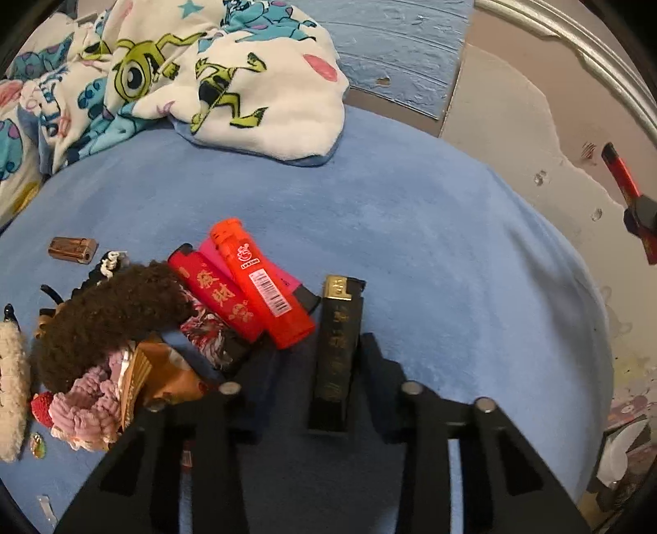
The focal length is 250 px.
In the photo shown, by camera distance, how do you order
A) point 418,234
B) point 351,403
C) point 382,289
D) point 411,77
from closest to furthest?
1. point 351,403
2. point 382,289
3. point 418,234
4. point 411,77

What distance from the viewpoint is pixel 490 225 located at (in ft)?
0.61

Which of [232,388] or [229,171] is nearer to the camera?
[232,388]

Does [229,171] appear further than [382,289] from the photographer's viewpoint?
Yes

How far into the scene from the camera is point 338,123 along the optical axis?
8.74 inches

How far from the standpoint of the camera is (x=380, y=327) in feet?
0.43

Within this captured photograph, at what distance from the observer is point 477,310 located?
13.9 cm

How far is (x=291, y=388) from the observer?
0.363 ft

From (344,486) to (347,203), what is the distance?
0.593 feet

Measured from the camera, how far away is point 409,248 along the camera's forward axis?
16.3 cm

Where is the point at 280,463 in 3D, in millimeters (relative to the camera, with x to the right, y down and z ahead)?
(-19, 85, 90)

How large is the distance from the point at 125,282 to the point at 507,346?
21.8cm

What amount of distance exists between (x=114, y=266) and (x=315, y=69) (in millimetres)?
273

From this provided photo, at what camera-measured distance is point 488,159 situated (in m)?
0.37

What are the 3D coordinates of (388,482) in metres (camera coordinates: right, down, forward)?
(0.031, 0.097, 0.085)

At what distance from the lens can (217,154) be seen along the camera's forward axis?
0.712ft

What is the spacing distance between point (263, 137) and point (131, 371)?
0.21 m

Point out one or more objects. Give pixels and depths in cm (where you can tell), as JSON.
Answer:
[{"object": "red lighter", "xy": [220, 297], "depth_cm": 12.2}, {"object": "pink scrunchie", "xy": [88, 410]}, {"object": "brown fuzzy hair tie", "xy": [103, 316]}, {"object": "orange lighter", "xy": [260, 284], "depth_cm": 12.0}]
